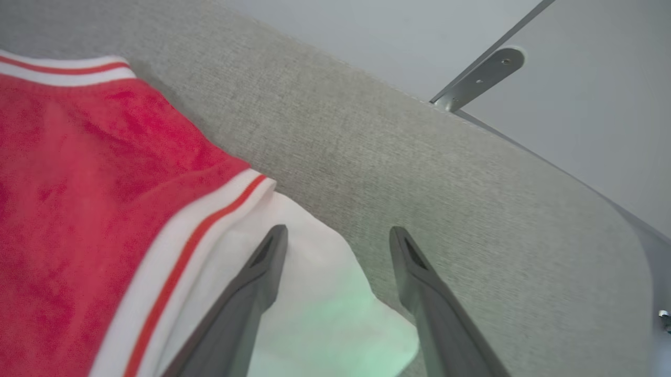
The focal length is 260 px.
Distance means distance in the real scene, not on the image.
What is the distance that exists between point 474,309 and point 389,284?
62 millimetres

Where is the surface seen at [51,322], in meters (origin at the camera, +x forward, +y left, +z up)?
(0.098, 0.114, -0.054)

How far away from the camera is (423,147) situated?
17.8 centimetres

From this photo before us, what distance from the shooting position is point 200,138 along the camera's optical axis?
0.432ft

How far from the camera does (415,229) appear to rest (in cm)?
16.0

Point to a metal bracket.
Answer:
[479,75]

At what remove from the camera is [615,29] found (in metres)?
0.257

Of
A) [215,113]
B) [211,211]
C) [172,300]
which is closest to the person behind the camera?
[172,300]

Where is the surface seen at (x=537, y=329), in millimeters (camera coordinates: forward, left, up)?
(173, -140, -98)

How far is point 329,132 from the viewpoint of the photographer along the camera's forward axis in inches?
6.29

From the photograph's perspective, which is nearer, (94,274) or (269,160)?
(94,274)

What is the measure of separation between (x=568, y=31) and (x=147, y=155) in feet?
1.375

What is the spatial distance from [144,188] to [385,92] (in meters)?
0.154

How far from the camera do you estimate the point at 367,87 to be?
17.9 cm

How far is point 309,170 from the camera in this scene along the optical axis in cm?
14.9

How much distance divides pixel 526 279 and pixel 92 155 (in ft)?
0.865

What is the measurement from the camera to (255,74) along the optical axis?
0.156 metres

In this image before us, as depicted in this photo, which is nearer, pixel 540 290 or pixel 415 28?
pixel 540 290
